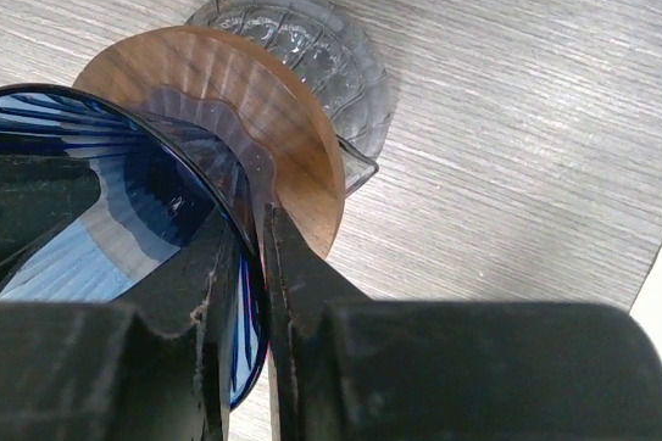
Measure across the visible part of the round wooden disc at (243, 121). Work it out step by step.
True size ≈ 7.9 cm
Edge pixels: (128, 39), (344, 192)
Size in pixels = √((344 - 128)² + (192 - 39)²) = 265 px
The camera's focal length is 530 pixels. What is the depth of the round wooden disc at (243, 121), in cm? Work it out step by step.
Distance from the camera = focal length × true size / size in pixels = 530 × 7.9 / 265 = 15.8 cm
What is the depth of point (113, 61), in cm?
16.1
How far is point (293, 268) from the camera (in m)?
0.095
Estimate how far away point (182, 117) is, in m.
0.158
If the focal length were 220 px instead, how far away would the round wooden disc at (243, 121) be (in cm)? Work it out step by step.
Distance from the camera = focal length × true size / size in pixels = 220 × 7.9 / 265 = 6.6 cm
